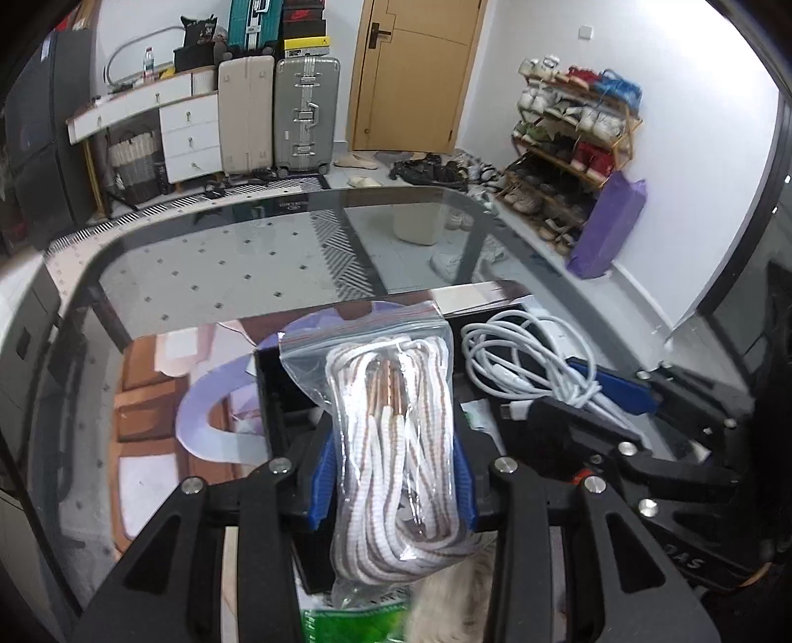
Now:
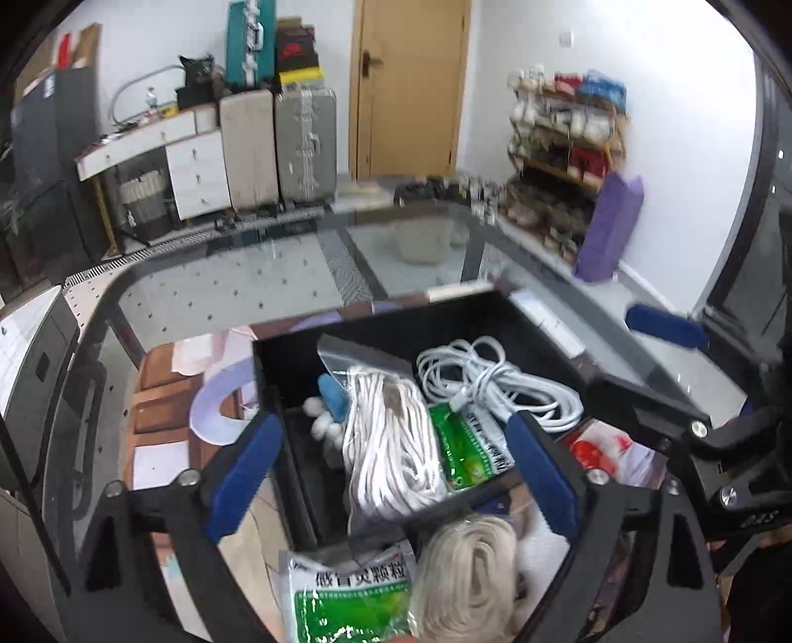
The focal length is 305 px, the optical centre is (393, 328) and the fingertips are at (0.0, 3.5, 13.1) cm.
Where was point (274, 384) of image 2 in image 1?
[275, 391]
